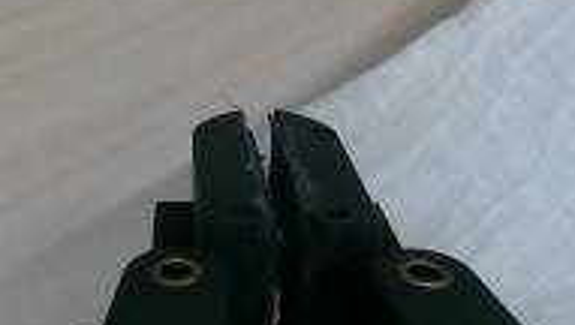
Along the camera's viewing axis, the spot at (x=115, y=124) is 18.8 centimetres out.
From where the picture was taken, the spot at (x=356, y=49) is about 21.7 centimetres away.
In this image, the depth of the spot at (x=513, y=209) is roughly 19.7 centimetres.
Subtracting the depth of the spot at (x=299, y=308) from that of the spot at (x=124, y=227) gives 9.0 centimetres.
The camera is separated from the spot at (x=317, y=64) by 21.2 centimetres.
